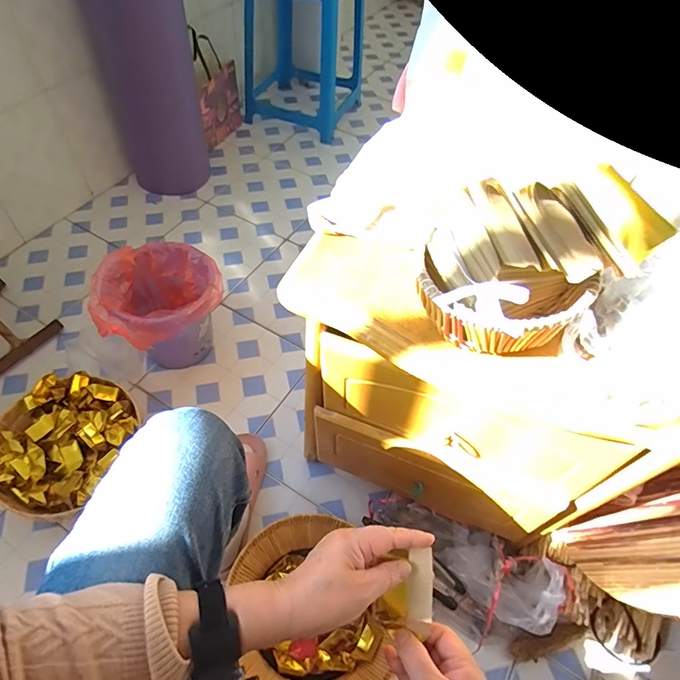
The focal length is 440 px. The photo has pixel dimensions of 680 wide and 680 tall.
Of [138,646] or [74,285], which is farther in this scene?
[74,285]

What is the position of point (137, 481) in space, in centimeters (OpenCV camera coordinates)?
(-19.8, 13.8, 40.9)

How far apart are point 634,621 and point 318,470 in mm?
549

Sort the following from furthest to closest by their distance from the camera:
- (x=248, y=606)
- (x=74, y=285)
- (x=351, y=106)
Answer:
(x=351, y=106) > (x=74, y=285) > (x=248, y=606)

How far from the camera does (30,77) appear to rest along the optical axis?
1.165m

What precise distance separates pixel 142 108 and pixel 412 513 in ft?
4.577

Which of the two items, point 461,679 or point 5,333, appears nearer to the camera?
point 461,679

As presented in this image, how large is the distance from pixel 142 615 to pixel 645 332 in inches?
19.39

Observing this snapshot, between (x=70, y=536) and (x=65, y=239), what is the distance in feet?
3.822

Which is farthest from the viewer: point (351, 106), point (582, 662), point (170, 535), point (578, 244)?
point (351, 106)

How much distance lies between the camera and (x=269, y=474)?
88.7 cm

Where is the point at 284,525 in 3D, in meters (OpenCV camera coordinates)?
(-0.099, 0.323, 0.742)

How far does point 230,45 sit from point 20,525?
5.482ft

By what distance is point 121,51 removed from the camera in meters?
1.252

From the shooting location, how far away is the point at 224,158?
5.262 ft

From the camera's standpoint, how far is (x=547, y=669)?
739 millimetres

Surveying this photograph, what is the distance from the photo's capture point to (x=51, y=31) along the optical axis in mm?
1149

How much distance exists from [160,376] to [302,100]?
1.419 meters

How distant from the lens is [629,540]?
63.4 cm

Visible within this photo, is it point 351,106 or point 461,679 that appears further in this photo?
point 351,106

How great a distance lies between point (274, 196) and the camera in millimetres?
1475

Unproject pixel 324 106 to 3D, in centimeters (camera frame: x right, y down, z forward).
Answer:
(-6.3, -81.7, 163.0)

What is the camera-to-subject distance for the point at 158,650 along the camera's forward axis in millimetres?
283
